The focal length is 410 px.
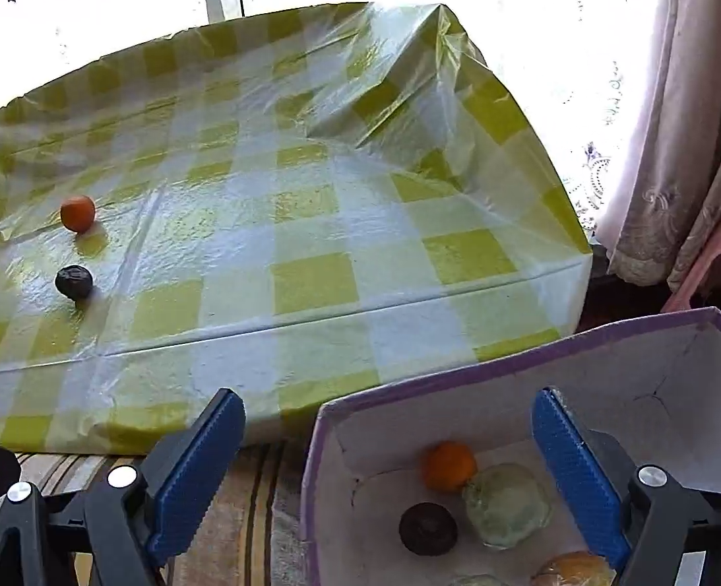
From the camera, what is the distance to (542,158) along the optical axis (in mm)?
289

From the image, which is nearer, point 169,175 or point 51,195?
point 169,175

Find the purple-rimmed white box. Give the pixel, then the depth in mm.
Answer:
(519, 359), 215 mm

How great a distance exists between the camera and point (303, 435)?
21.8 cm

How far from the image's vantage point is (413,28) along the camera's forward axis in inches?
14.39

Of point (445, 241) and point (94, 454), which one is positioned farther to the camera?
point (445, 241)

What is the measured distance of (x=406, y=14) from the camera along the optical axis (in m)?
0.397

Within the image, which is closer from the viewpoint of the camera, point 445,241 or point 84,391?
point 84,391

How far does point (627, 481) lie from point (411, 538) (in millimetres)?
203

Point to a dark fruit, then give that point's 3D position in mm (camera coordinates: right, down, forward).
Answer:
[428, 528], at (41, 153, 228)

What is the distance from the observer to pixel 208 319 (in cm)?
26.6

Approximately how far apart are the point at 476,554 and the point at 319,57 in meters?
0.626

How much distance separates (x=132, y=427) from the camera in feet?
0.675

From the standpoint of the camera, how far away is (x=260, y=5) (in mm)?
570

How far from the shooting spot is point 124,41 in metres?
0.565

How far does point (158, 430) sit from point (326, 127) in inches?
15.14

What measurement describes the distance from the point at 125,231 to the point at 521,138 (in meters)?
0.388

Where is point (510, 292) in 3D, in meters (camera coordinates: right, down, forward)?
(0.100, 0.000, 0.258)

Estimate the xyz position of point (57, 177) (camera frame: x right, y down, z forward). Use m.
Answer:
(-0.511, -0.188, 0.519)
